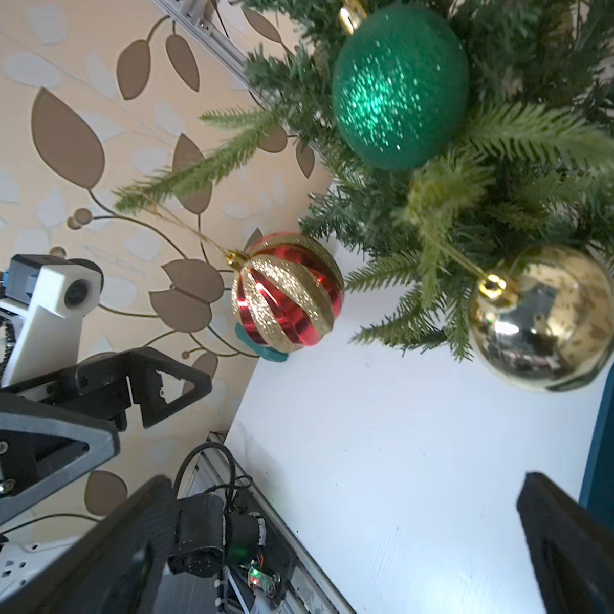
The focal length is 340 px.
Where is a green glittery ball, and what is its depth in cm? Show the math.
Pixel: (401, 67)
Edge pixels: (332, 85), (467, 89)
Span in the image = √((467 - 332)² + (89 - 85)²) = 135 px
Physical span ≈ 5.4 cm
Depth = focal length × physical span / span in the image = 340 × 5.4 / 135 = 13.6 cm
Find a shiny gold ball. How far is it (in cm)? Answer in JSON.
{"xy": [548, 303], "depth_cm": 12.7}
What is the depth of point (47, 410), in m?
0.208
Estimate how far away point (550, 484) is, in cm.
8.3
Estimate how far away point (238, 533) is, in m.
0.510
